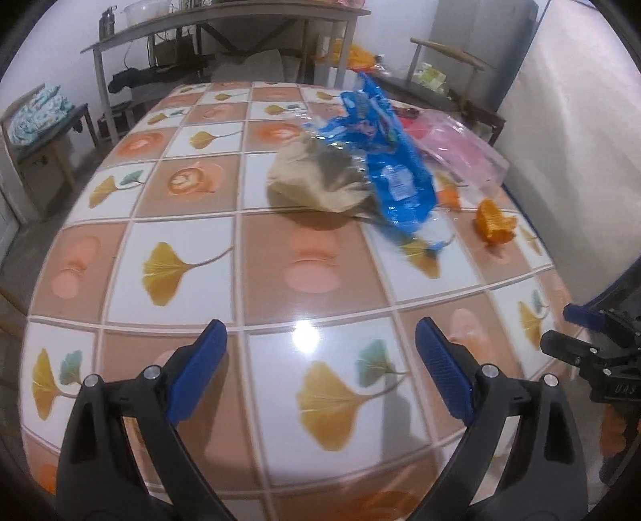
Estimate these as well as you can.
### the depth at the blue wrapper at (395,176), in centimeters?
20.4 cm from the camera.

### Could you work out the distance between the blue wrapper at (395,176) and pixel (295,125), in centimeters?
Close to 18.3 cm.

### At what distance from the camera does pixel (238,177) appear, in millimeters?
I'd estimate 222 mm.

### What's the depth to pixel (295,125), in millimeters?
308 mm, roughly.

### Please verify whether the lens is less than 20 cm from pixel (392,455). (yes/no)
Yes.

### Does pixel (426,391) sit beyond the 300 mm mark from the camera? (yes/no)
No.

